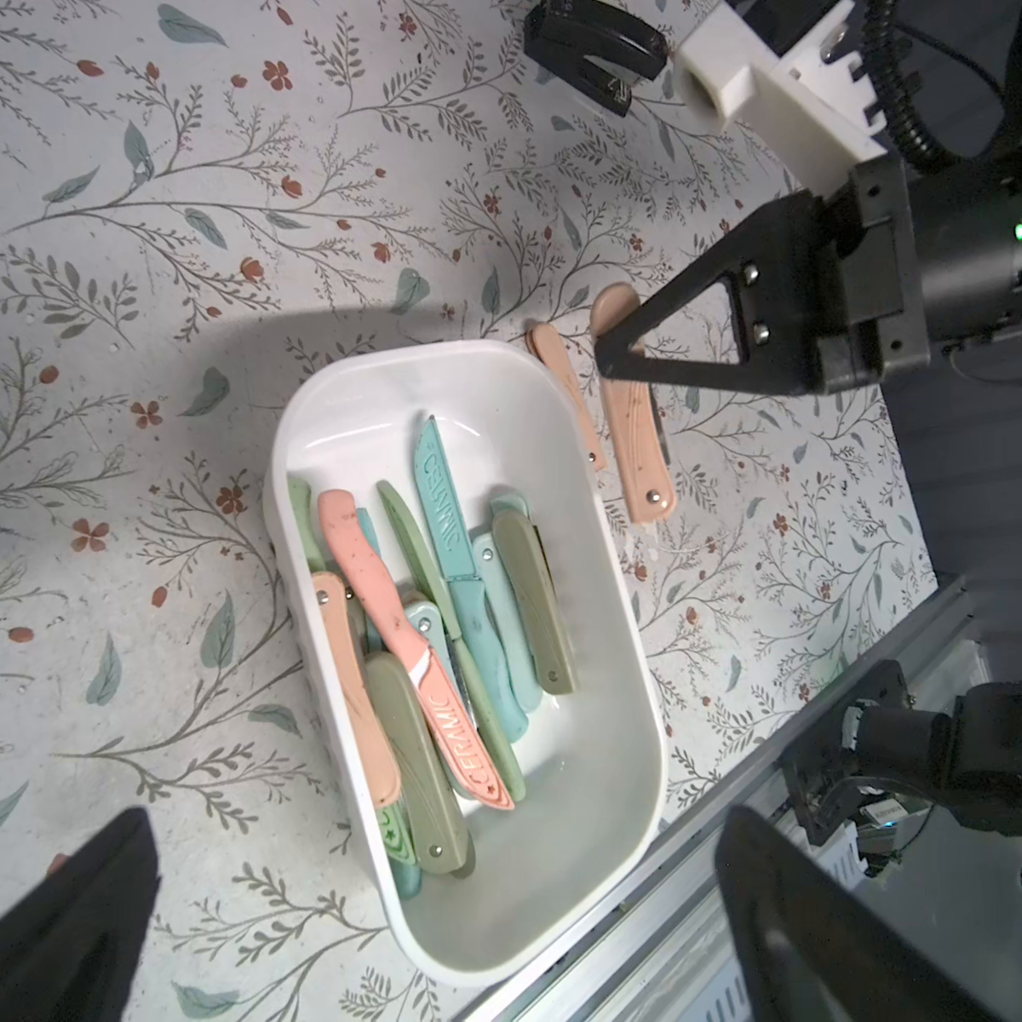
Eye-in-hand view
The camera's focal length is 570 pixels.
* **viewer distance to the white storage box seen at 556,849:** 29.3 cm
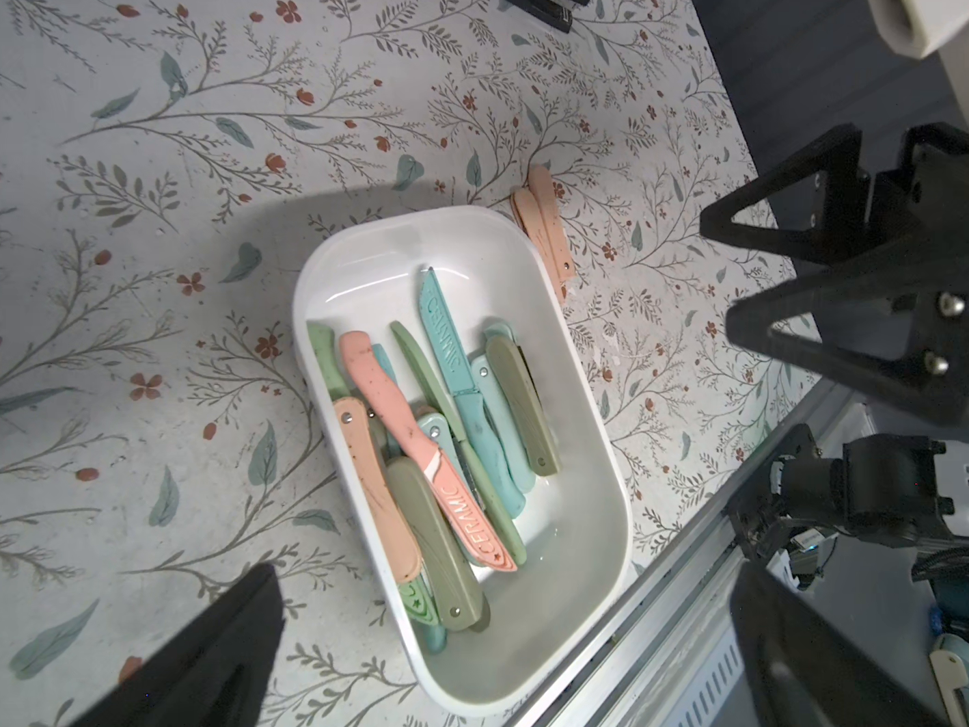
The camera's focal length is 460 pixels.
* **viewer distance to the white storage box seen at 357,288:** 29.7 cm
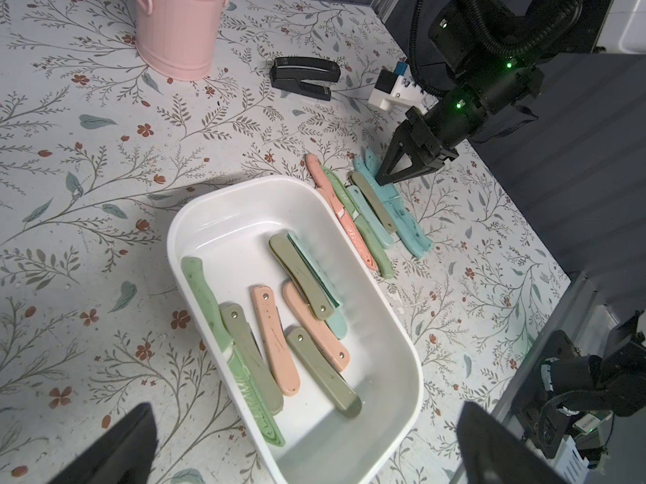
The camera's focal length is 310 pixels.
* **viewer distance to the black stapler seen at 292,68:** 45.1 cm
